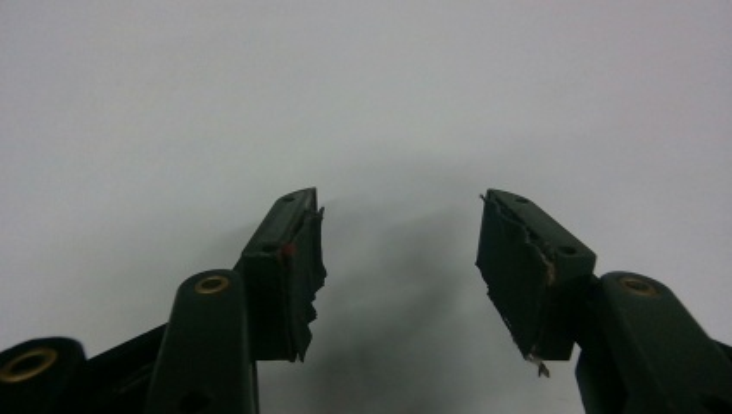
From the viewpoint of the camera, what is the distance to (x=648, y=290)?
0.066 m

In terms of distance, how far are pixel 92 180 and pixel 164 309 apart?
6.0 cm

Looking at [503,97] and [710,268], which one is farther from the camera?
[503,97]

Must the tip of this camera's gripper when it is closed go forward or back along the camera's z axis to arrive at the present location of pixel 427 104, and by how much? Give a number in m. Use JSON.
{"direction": "forward", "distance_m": 0.033}

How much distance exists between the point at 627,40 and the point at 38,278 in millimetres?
240

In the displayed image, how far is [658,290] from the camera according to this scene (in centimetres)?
6.5

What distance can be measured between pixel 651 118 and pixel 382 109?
0.102 m

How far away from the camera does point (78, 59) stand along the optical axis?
167 millimetres

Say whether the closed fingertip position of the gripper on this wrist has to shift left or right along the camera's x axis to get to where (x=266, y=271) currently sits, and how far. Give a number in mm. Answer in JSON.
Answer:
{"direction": "left", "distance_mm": 29}

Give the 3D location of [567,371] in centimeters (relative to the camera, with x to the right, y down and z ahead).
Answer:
(5.4, 4.4, 10.0)

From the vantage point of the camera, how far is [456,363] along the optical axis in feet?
0.345

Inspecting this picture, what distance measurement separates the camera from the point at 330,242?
122 millimetres

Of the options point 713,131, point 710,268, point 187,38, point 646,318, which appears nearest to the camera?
point 646,318

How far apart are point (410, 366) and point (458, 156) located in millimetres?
73

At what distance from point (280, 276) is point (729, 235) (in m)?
0.140

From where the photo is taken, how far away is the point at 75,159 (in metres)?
0.140

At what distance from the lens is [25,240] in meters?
0.125

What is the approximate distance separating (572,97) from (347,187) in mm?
96

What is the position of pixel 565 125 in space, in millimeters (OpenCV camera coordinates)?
(75, -31, 140)

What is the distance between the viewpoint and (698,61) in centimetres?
15.3

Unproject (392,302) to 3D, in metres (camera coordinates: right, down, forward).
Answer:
(0.008, 0.029, 0.112)

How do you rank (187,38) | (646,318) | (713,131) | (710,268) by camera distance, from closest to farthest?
(646,318)
(710,268)
(713,131)
(187,38)

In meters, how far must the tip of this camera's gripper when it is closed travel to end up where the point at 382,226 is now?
0.011

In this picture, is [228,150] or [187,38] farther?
[187,38]

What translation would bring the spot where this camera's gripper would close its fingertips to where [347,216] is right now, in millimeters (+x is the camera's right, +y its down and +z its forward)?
(-16, -4, 12)

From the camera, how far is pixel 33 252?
0.123 m
